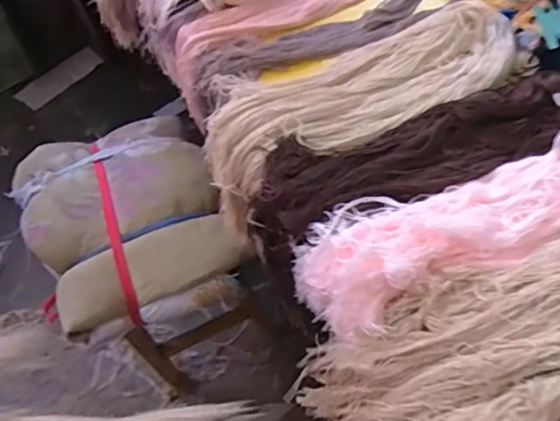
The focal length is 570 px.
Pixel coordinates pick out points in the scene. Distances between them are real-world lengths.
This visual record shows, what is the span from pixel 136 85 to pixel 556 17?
1272 millimetres

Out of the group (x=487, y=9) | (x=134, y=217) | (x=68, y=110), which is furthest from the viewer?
(x=68, y=110)

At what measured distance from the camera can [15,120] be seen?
1.681 meters

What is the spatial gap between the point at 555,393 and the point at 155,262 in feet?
2.028

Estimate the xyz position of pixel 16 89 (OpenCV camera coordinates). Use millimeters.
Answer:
(-748, -346, 1724)

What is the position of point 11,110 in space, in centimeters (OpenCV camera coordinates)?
(-74.7, -27.9, 168.8)

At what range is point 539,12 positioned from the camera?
795 mm

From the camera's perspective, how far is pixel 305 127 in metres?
0.755

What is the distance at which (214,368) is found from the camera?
1311mm

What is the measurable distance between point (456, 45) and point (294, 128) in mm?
286

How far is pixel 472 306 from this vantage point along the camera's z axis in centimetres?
60.1

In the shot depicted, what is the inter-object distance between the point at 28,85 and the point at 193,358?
3.110 ft

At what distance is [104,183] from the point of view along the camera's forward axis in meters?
1.004

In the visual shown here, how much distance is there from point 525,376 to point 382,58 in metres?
0.492

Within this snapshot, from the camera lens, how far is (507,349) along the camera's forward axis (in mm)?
545

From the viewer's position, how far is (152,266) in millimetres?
927

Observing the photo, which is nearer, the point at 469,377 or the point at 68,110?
the point at 469,377

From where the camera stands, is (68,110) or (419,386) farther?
(68,110)

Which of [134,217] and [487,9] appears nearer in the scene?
[487,9]

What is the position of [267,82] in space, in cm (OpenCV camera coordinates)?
(-1.6, -18.5, 83.9)

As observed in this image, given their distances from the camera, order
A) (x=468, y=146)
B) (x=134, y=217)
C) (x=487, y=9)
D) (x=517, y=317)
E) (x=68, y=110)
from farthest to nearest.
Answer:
(x=68, y=110) → (x=134, y=217) → (x=487, y=9) → (x=468, y=146) → (x=517, y=317)

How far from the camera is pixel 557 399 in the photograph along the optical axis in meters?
0.513

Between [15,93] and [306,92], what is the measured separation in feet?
3.951
